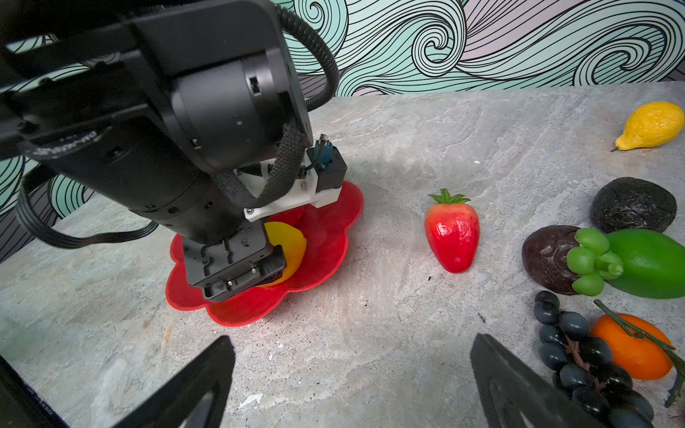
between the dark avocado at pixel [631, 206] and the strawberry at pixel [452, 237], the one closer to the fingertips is the strawberry.
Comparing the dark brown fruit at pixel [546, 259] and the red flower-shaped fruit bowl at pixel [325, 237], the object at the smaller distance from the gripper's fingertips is the dark brown fruit.
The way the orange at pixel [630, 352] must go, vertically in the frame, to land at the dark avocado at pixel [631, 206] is up.
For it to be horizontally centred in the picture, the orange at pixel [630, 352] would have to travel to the left.
